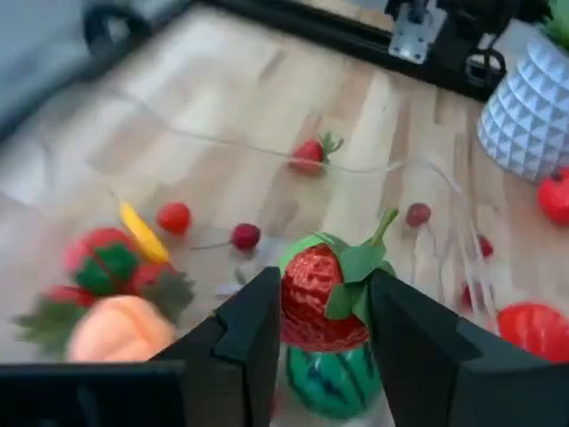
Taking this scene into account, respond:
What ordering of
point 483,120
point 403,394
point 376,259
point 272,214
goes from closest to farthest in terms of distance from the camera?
point 403,394
point 376,259
point 272,214
point 483,120

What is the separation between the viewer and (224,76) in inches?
17.81

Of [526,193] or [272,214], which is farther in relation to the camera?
[526,193]

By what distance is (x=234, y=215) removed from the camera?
329 mm

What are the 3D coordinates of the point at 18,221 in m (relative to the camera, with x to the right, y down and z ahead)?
(-0.201, 0.006, 0.289)

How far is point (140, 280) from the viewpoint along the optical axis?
24.2 cm

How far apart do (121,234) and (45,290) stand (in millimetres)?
69

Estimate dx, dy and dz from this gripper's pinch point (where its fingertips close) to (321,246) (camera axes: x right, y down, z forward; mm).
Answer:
(0, -11, 0)

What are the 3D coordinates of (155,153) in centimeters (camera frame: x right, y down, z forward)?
(-11.9, -5.5, 35.7)

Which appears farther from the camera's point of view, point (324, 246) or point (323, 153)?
point (323, 153)

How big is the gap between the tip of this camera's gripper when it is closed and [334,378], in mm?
114

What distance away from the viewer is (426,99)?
0.504 m

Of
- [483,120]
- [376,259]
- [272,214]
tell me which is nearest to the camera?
[376,259]

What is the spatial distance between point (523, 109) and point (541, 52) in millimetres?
55

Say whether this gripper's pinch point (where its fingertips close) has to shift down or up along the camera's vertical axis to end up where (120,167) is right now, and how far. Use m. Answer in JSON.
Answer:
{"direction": "up", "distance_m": 0.060}

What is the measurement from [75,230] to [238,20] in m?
0.391

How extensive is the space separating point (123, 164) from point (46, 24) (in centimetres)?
26.2

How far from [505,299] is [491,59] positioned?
0.381 meters

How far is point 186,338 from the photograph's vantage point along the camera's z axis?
0.215 ft

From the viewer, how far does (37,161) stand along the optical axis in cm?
32.6

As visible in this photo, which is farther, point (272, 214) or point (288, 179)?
point (288, 179)

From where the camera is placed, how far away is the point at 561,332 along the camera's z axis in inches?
10.28

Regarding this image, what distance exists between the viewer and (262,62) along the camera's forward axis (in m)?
0.487

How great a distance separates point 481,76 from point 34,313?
572 millimetres

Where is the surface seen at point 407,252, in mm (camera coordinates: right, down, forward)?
(109, 34, 338)

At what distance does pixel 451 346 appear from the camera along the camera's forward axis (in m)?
0.062

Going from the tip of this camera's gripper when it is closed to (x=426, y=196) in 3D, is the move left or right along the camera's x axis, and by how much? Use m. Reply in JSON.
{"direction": "right", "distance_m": 0.132}
